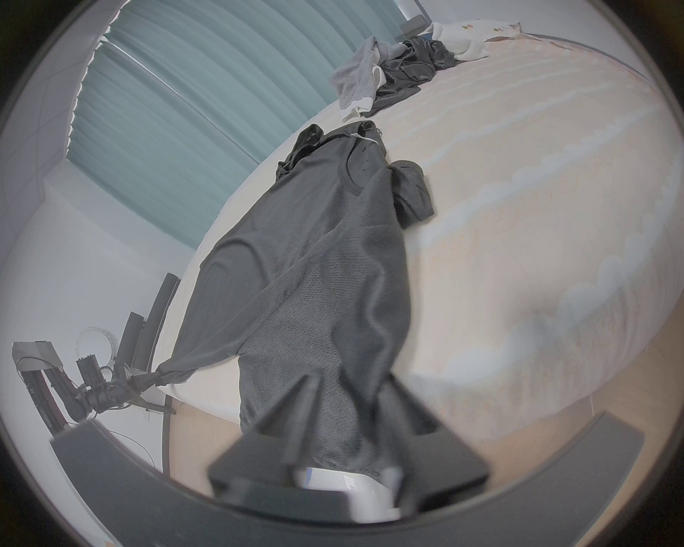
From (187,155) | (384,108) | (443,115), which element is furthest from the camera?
(187,155)

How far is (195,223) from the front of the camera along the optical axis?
74.11 inches

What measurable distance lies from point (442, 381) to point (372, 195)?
4.88 inches

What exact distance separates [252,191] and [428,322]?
0.738 m

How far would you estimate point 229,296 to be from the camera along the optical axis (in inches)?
11.89

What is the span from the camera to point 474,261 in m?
0.085

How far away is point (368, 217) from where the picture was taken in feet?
0.420

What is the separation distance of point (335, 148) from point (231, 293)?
0.998ft

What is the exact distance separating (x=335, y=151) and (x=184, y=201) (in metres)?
2.311

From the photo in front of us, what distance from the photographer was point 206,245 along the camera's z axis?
2.502ft

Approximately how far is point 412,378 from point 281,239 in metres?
0.240

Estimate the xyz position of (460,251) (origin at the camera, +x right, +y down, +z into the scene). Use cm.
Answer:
(6.7, -1.2, 9.2)

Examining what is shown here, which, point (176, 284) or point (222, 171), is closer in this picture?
point (222, 171)

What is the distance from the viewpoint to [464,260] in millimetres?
89

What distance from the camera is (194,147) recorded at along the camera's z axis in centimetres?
120.9

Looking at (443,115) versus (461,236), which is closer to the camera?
(461,236)

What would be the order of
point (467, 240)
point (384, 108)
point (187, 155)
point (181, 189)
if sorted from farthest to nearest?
point (181, 189)
point (187, 155)
point (384, 108)
point (467, 240)

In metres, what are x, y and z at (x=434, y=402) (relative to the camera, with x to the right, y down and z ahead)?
(0.045, 0.062, 0.072)

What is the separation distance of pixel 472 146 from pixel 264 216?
0.339 m

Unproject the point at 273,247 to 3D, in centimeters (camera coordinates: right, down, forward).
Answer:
(-10.2, -3.9, 26.7)

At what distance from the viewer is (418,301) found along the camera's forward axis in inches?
3.88

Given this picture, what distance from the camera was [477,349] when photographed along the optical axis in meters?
0.071

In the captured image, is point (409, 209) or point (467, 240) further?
point (409, 209)
